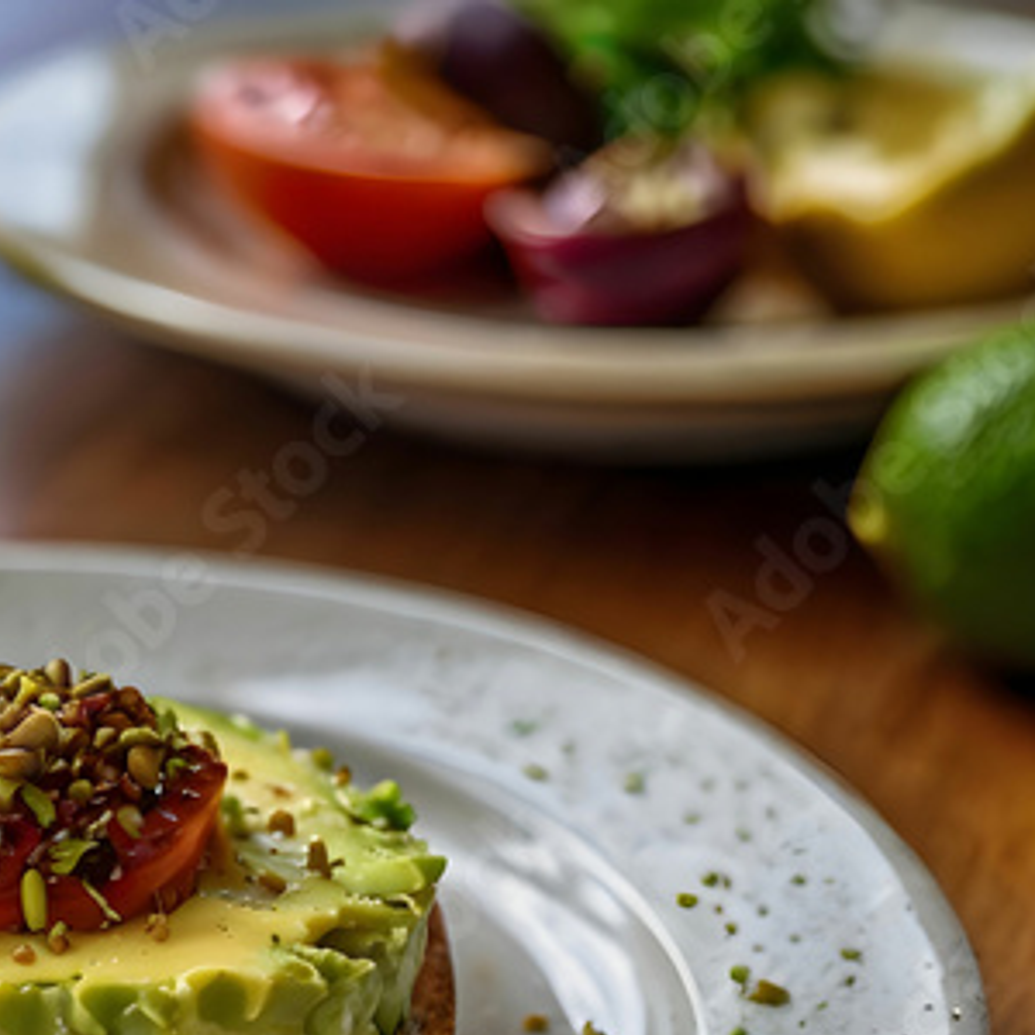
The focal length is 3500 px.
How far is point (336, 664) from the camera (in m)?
0.475
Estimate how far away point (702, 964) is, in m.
0.412
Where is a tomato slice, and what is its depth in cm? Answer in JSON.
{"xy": [15, 840], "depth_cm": 38.0}
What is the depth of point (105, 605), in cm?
48.0
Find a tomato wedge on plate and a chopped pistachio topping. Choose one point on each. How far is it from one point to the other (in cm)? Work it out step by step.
Tomato wedge on plate: pixel (360, 160), depth ≈ 61.4 cm
Chopped pistachio topping: pixel (5, 774), depth ≈ 38.1 cm
Offset in the image plane ≈ 12.3 cm
Depth offset = 61.4 - 38.1 = 23.3 cm
Straight-line distance = √(offset in the image plane² + depth offset²) = √(12.3² + 23.3²) = 26.3 cm
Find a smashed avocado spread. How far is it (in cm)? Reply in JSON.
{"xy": [18, 981], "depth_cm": 37.2}
